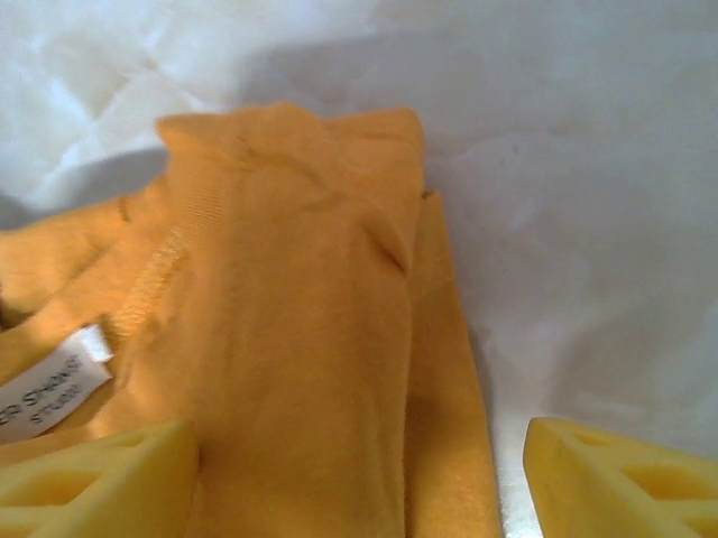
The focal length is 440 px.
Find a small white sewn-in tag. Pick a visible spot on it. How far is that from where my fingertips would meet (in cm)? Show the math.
Where the fingertips would meet: pixel (362, 440), depth ≈ 9.3 cm
Small white sewn-in tag: pixel (51, 395), depth ≈ 12.1 cm
Forward = object depth − fingertip depth = 12.1 − 9.3 = 2.8 cm
Right of the fingertips ≈ -8.6 cm
Down from the fingertips ≈ -0.2 cm
Straight-line distance = √(forward² + right² + down²) = √(2.8² + (-8.6)² + (-0.2)²) = 9.0 cm
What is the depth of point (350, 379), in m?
0.088
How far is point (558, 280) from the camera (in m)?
0.099
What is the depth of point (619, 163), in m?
0.093
